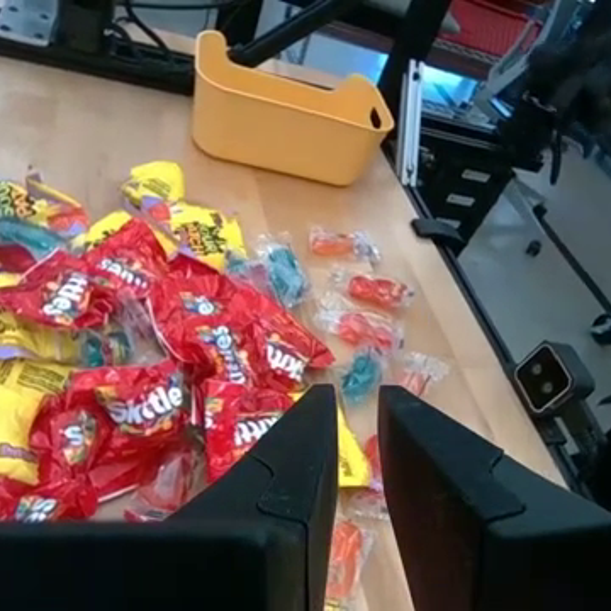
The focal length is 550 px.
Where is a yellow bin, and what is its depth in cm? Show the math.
Location: (284, 126)
Edge pixels: (196, 88), (379, 144)
Apparent size = √((379 − 196)² + (144 − 88)²) = 191 px
Real size ≈ 18.7 cm
Distance = focal length × real size ÷ apparent size = 550 × 18.7 ÷ 191 = 53.8 cm
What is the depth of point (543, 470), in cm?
40.6
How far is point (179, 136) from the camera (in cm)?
56.4
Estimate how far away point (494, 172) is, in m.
0.82
